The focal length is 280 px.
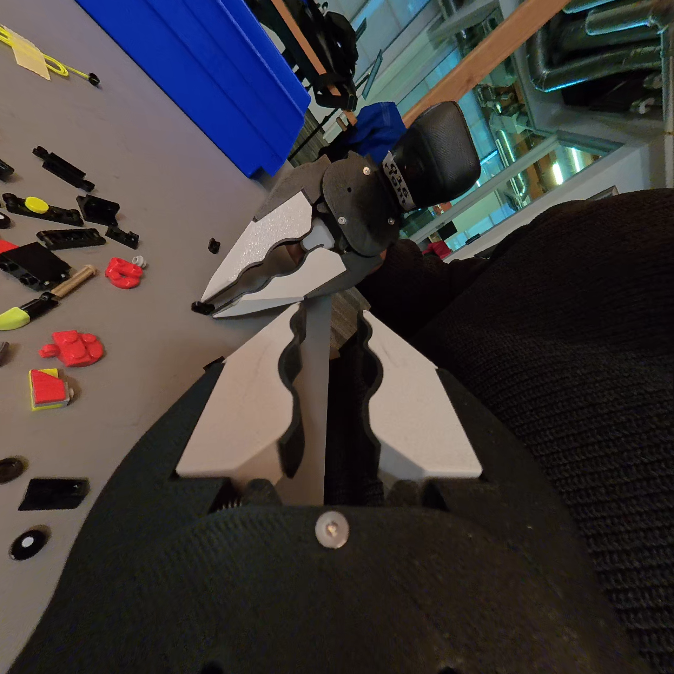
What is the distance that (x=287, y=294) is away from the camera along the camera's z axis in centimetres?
20.3

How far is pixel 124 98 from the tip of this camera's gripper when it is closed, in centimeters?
28.6

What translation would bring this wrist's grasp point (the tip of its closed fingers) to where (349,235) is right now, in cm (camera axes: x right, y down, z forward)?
(0.9, -6.1, 5.8)

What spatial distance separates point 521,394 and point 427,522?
0.167 metres

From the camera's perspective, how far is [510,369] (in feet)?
0.645

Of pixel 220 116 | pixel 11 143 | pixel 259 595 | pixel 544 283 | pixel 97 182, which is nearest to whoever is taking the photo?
pixel 259 595

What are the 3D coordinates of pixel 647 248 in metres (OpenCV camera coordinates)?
(0.216, -0.062, 0.197)

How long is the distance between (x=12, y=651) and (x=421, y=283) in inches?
15.00

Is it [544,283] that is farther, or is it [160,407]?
[544,283]

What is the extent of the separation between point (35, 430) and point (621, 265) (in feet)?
1.111

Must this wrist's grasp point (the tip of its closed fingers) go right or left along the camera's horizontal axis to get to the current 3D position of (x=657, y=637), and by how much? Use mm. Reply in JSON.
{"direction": "right", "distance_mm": 126}

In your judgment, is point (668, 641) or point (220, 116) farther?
point (220, 116)

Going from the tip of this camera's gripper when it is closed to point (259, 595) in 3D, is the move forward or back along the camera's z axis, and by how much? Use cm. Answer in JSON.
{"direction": "back", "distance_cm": 11.0}

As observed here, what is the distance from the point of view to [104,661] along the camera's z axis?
37 mm

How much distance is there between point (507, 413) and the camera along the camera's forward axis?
0.595ft

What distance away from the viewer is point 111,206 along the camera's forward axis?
0.560 feet

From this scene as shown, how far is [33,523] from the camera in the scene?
0.317 feet

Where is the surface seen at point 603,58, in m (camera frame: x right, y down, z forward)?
(2.168, -2.271, 2.302)

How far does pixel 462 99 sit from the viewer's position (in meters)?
4.809

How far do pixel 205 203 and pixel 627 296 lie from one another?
34.0 cm

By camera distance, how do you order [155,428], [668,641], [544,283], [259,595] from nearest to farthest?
[259,595] → [155,428] → [668,641] → [544,283]

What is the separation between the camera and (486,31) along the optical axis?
358.1cm

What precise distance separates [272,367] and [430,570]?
2.59 inches

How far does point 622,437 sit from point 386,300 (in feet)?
0.876

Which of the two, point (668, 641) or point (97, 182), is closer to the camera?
point (668, 641)

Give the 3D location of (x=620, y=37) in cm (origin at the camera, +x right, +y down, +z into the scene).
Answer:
(214.2, -226.4, 213.5)

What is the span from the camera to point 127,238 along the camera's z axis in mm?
175
